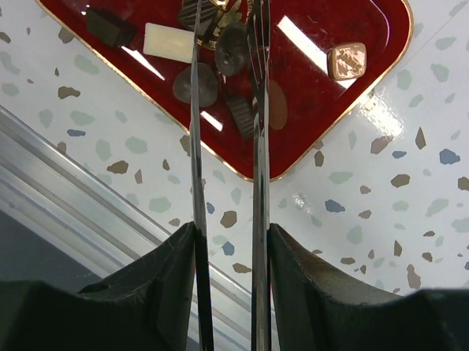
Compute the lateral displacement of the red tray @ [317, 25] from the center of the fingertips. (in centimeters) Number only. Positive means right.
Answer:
+6.2
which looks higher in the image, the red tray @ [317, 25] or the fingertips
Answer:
the red tray @ [317, 25]
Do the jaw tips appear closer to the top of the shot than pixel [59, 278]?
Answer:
yes
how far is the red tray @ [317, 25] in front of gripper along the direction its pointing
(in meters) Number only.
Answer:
0.160
